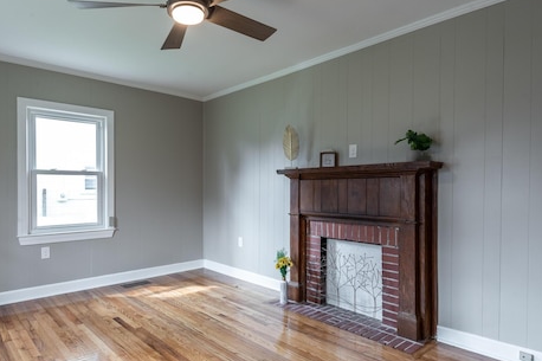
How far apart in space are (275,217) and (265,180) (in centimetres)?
46

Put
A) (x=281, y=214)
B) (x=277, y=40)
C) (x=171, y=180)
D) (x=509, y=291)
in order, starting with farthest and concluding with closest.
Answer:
(x=171, y=180)
(x=281, y=214)
(x=277, y=40)
(x=509, y=291)

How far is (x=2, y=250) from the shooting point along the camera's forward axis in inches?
135

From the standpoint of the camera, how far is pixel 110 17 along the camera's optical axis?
2.76 m

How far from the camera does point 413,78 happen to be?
3.07 meters

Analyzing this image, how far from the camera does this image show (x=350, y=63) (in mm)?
3501

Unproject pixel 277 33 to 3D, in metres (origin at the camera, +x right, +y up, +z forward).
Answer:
(0.04, 1.24, 3.17)

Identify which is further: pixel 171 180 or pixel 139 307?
pixel 171 180

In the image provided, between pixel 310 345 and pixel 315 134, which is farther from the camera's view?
pixel 315 134

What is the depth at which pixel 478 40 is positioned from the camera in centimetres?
275

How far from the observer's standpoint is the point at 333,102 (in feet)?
11.9

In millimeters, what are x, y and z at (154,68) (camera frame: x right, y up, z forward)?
(-1279, 1217, 3923)

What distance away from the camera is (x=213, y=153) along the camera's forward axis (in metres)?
5.05

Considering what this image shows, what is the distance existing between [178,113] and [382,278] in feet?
11.2

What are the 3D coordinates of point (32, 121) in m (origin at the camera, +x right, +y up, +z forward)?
(-2.55, 0.63, 3.71)

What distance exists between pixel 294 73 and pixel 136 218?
8.48 ft

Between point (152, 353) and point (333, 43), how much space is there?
3002 millimetres

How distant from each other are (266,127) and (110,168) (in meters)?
1.93

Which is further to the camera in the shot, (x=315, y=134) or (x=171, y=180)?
(x=171, y=180)

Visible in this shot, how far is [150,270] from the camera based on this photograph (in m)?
4.56

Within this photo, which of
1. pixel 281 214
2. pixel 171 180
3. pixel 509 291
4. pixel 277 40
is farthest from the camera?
pixel 171 180

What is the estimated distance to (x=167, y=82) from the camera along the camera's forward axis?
4.46 metres

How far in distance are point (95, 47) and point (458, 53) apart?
10.1 ft
